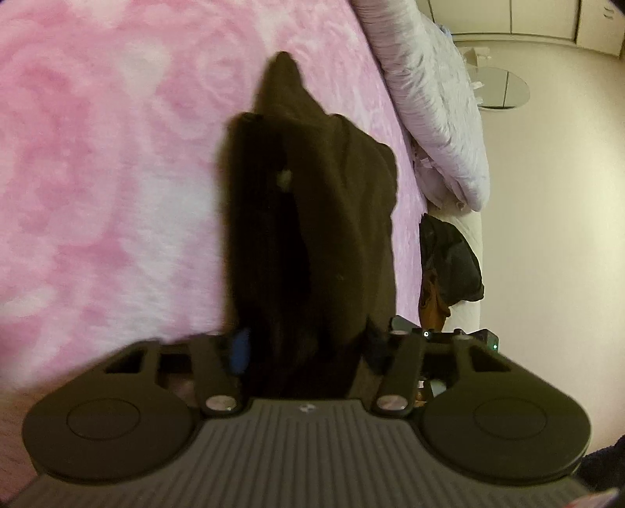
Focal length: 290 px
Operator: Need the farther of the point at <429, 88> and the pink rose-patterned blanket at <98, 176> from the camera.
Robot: point at <429, 88>
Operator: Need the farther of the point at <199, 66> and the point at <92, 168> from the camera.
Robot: point at <199, 66>
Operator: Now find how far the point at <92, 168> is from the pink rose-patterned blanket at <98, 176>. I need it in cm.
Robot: 0.4
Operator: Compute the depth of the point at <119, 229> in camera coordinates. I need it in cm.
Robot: 8.4
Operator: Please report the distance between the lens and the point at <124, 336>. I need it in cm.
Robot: 8.4
